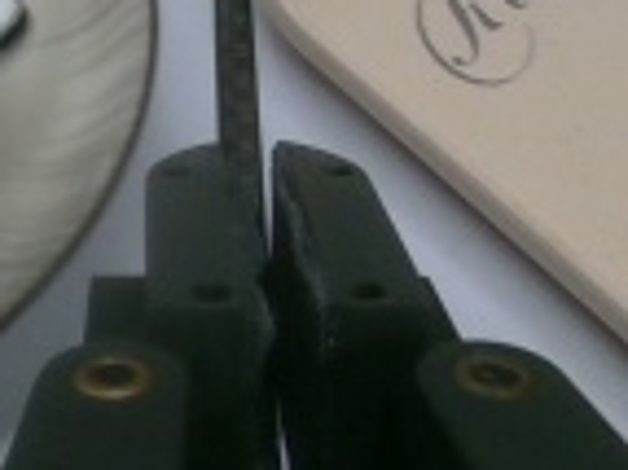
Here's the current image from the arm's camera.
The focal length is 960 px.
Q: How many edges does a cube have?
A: Twelve edges
Q: What distance is pixel (485, 441) from the camera at?
A: 7 cm.
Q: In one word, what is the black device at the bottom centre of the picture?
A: Gripper
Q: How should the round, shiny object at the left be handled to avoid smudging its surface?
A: Hold it by the edge.
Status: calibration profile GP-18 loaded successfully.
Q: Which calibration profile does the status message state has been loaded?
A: GP-18
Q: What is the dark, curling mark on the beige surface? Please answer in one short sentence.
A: It is part of some decorative, script-style lettering.
Q: What's the camera depth reading for the point at (76, 138)?
A: 16 cm.
